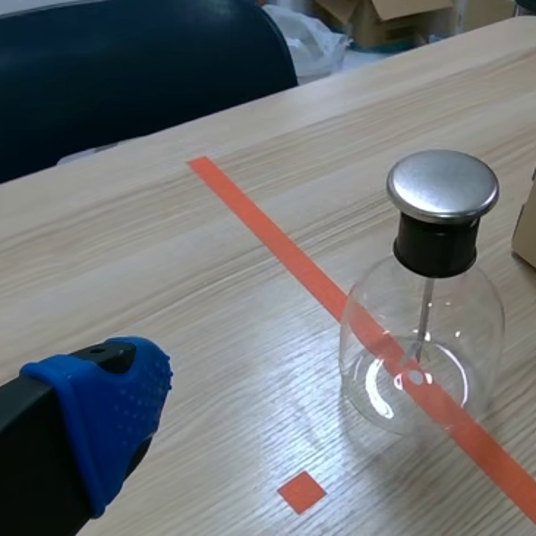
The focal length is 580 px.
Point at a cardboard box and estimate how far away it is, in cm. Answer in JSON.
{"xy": [384, 18], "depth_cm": 201.9}
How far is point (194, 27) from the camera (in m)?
0.591
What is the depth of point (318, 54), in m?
2.024
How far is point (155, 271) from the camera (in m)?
0.430
